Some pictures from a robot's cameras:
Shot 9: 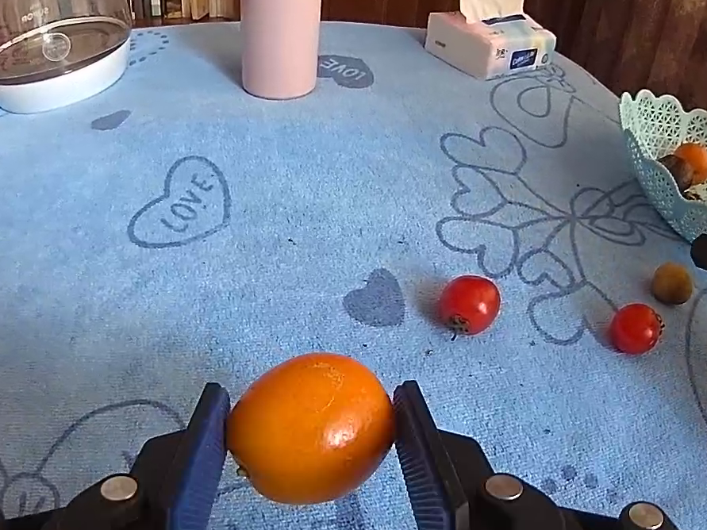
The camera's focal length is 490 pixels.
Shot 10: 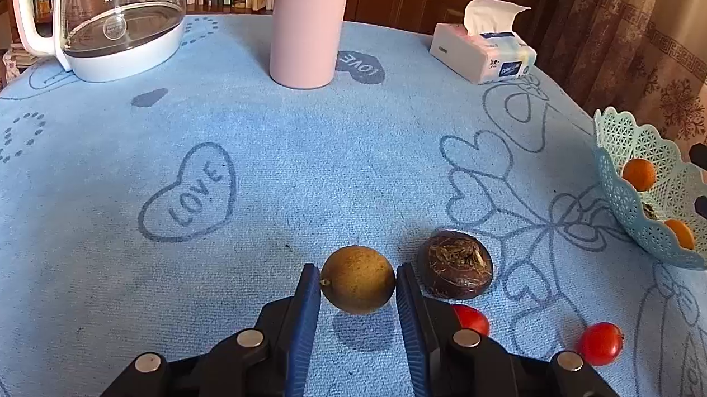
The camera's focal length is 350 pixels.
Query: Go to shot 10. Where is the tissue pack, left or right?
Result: Right
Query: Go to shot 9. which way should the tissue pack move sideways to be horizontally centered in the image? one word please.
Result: Left
